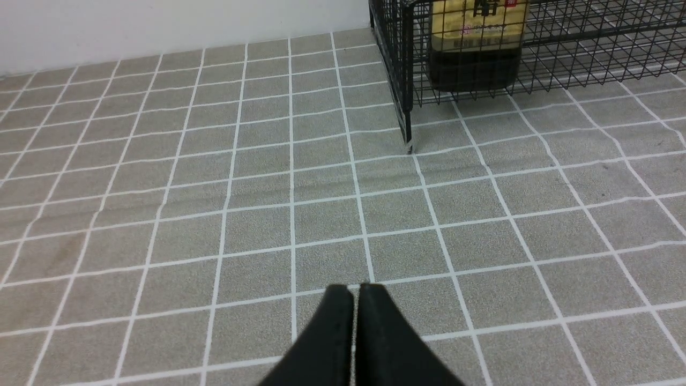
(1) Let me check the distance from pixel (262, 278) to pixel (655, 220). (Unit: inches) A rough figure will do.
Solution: 10 in.
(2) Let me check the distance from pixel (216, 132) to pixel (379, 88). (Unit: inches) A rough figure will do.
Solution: 6 in.
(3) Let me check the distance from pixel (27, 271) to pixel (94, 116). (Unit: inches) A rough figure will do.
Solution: 8 in.
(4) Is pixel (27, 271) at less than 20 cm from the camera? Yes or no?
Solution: No.
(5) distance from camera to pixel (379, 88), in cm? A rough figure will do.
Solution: 46 cm.
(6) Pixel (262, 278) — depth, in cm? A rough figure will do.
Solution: 30 cm.
